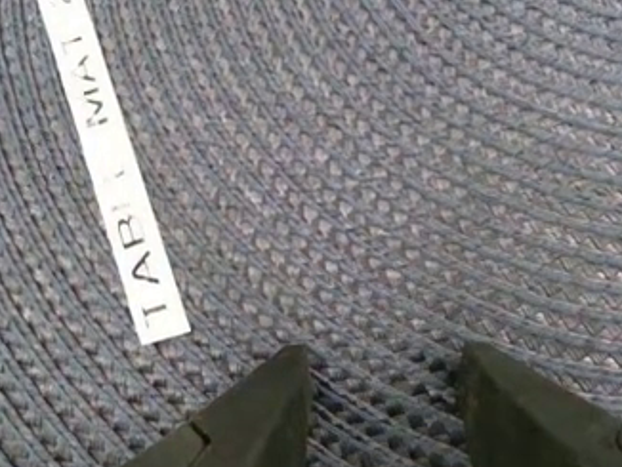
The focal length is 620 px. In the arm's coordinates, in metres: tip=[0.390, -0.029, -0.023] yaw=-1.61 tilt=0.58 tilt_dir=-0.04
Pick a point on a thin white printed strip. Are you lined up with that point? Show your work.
Thin white printed strip: at (102, 132)
Going straight down, the gripper lands at: (389, 377)
Gap right in the picture ≈ -0.054 m
Gap up in the picture ≈ 0.045 m
Picture right, in the arm's axes = (cos(yaw), sin(yaw)) = (cos(-1.61), sin(-1.61)) = (-0.039, -0.999)
Picture up, in the arm's axes = (-sin(yaw), cos(yaw)) = (0.999, -0.039)
Move = gap right * picture right + gap up * picture up = -0.054 * (-0.039, -0.999) + 0.045 * (0.999, -0.039) = (0.047, 0.052) m
Goal = tip + move = (0.390, -0.029) + (0.047, 0.052) = (0.437, 0.023) m
Length of the move = sqrt(0.047^2 + 0.052^2) = 0.070 m
Lined up (within 0.02 m)? 0.070 >= 0.02, so no
